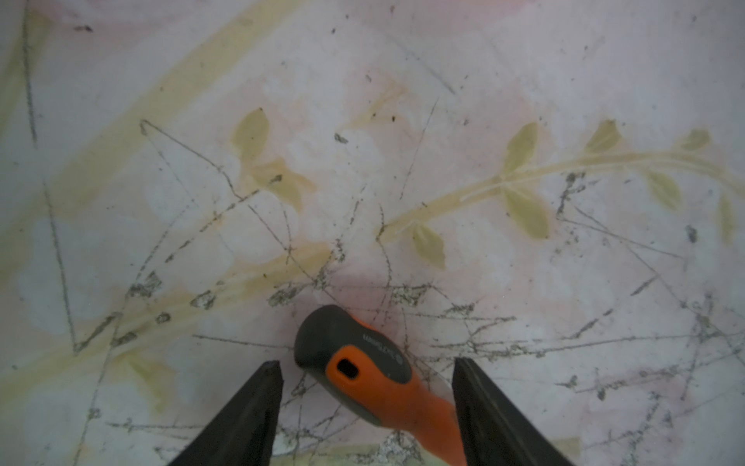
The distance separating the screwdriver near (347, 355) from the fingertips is 2 cm.
